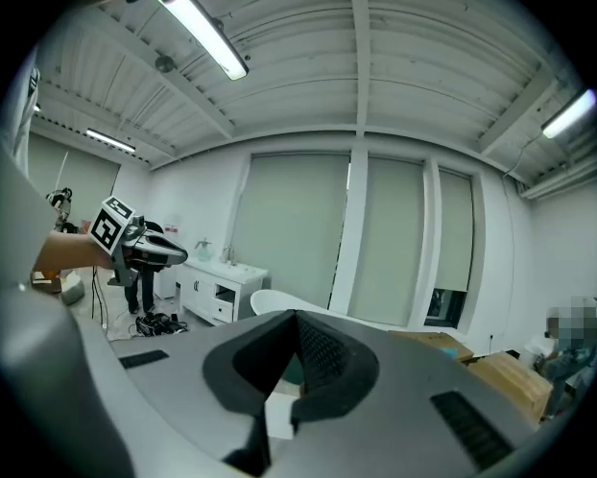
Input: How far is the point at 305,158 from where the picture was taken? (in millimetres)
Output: about 1872 mm
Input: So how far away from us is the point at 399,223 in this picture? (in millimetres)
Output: about 1493 mm
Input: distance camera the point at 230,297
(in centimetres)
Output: about 149.9 cm
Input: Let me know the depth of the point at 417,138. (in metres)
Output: about 1.226 m
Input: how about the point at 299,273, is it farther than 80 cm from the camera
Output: yes
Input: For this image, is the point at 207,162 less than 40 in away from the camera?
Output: no
